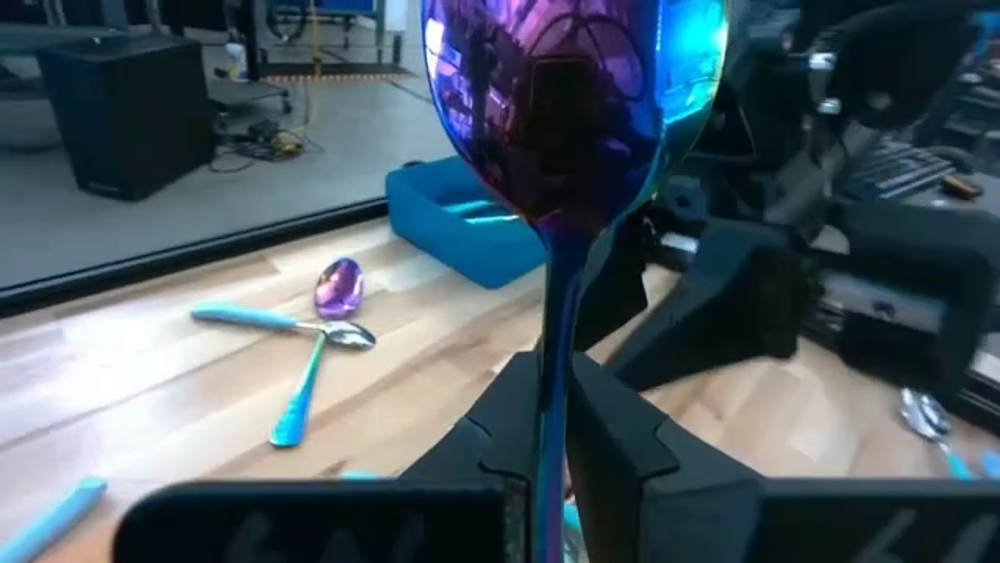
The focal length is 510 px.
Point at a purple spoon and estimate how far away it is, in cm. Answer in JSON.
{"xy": [338, 294], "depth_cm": 46.0}
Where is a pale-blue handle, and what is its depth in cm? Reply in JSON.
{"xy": [42, 532], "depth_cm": 26.6}
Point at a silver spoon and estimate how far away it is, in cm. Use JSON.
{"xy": [922, 412], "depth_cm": 47.6}
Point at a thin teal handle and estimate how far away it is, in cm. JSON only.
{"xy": [210, 311], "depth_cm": 42.8}
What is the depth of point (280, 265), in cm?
51.4
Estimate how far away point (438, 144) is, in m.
3.38
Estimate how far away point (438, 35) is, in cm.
8.1
